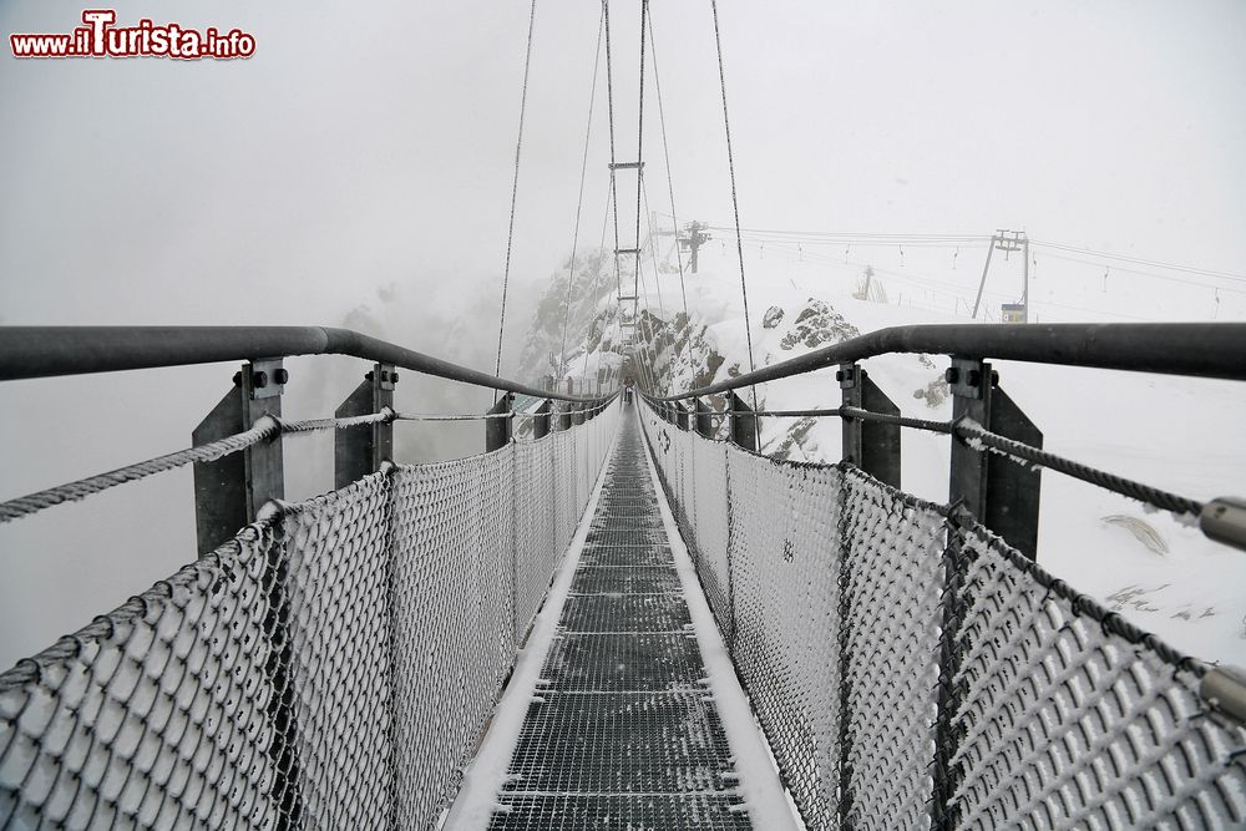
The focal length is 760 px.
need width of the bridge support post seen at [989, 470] My estimate is 0.162m.
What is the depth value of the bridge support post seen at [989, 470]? Approximately 1.326m.
